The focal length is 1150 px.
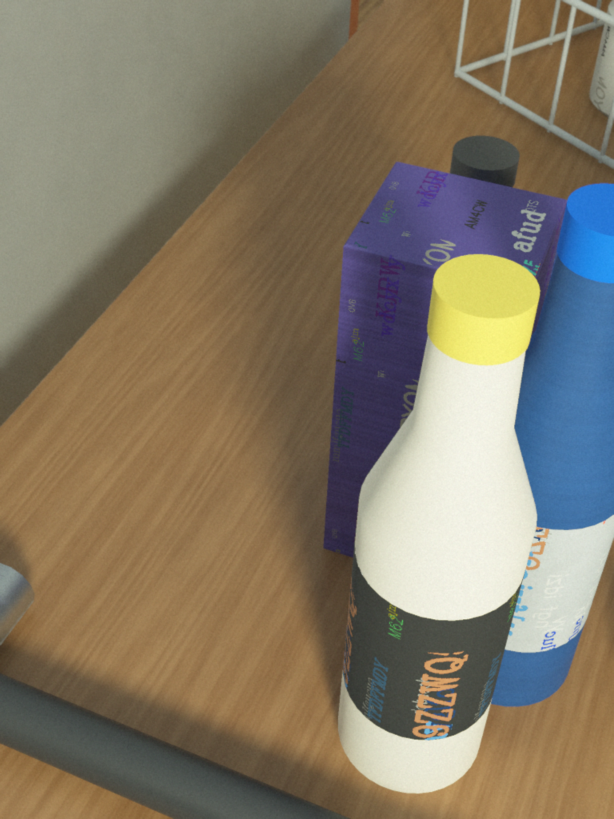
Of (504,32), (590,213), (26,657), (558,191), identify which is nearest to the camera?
(590,213)

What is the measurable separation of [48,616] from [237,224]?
12.74 inches

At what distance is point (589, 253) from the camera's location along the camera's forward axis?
1.150ft

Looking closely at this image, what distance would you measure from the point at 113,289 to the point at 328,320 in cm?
24.6

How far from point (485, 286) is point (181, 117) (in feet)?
2.011

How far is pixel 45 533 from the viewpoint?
55.2cm

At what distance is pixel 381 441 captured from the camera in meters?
0.489

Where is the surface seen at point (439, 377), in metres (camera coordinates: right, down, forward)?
(0.039, -0.009, 0.335)

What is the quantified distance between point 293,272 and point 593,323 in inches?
14.36

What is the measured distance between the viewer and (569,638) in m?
0.467

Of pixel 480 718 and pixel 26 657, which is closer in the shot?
pixel 480 718

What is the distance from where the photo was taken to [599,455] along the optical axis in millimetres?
393

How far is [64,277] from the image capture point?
0.788 m

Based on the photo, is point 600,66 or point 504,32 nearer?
point 600,66

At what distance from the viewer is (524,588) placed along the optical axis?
0.436 metres

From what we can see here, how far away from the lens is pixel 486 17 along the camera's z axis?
0.991 meters

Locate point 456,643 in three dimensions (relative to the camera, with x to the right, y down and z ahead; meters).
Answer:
(0.051, 0.080, 0.391)
